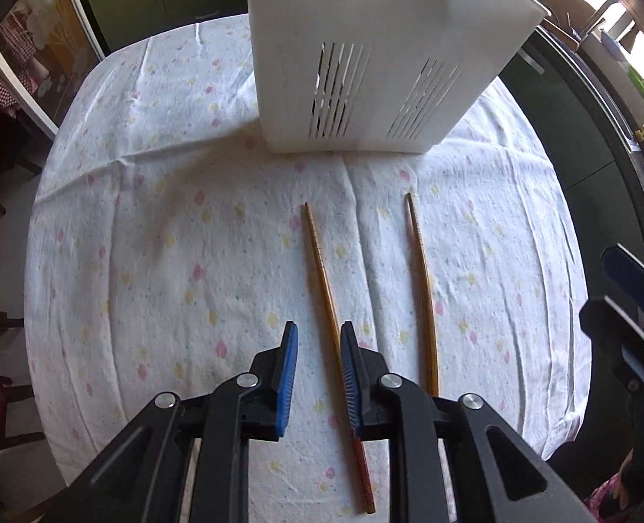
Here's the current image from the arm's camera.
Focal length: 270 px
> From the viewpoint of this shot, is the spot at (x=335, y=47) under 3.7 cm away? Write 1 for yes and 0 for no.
0
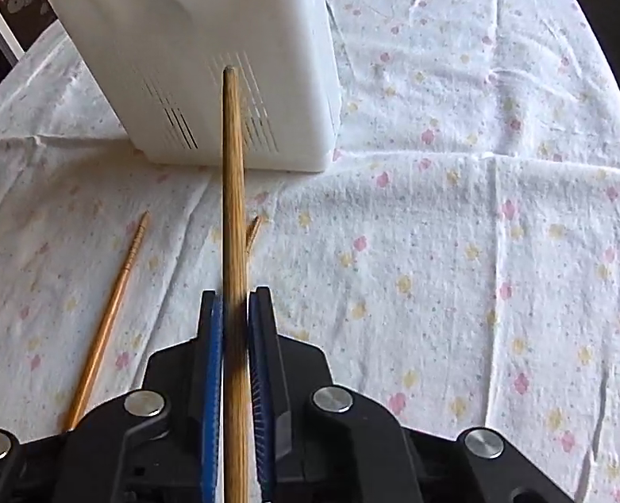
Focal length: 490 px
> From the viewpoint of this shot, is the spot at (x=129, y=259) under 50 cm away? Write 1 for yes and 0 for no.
1
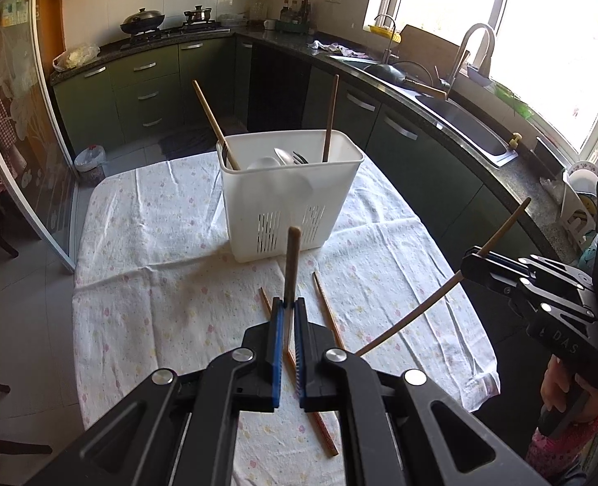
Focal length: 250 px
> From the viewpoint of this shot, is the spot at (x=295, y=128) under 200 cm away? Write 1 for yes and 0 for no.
1
